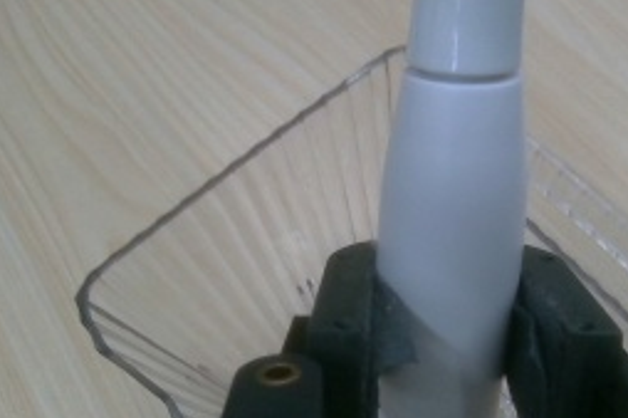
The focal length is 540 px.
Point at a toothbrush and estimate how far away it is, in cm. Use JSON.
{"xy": [453, 171], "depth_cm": 7.9}
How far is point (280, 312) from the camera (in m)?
0.21
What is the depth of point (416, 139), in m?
0.08
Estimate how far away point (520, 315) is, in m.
0.09
